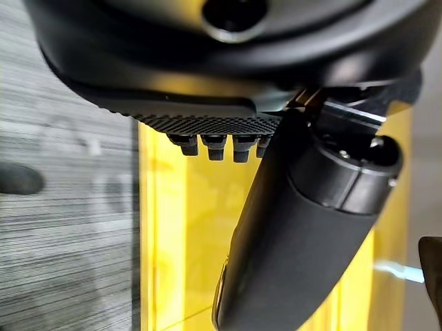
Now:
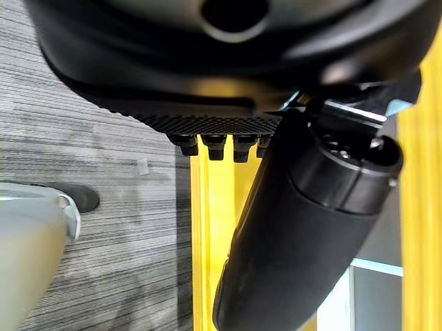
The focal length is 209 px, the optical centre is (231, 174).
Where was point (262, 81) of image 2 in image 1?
on the gripper
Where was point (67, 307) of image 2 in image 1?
[10, 287]
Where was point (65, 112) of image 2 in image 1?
[7, 85]
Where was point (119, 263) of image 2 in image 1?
[66, 245]
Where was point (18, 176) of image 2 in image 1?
out of view
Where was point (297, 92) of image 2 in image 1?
on the gripper
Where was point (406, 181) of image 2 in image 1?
hidden
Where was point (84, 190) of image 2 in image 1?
[26, 169]
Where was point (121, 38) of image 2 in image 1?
on the gripper
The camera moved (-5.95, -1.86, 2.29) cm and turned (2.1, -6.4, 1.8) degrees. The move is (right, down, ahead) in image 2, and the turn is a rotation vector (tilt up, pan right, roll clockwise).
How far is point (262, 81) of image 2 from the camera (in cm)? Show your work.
Same point in image 1: it moves with the camera, so can't triangulate
Depth by eye ≈ 5.3 cm
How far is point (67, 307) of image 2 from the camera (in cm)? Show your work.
Same point in image 1: (10, 287)
Lens distortion: too large to triangulate
Depth by eye ≈ 47.1 cm
